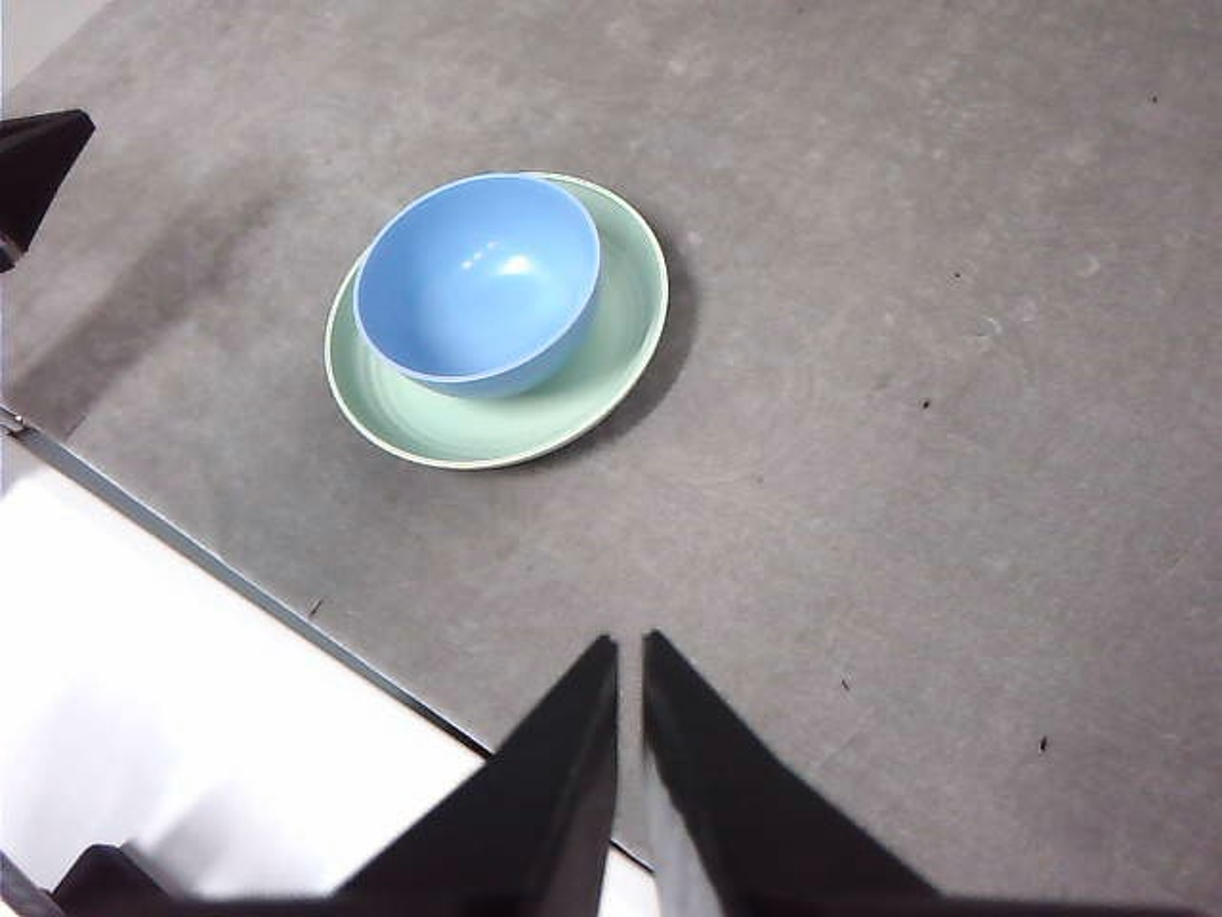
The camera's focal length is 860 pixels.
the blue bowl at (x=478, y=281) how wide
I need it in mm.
About 127 millimetres
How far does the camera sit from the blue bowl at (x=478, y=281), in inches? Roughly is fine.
About 20 inches
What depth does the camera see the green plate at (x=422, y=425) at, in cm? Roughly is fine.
About 48 centimetres
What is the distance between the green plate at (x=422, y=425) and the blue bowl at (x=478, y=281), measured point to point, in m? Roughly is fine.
About 0.09 metres
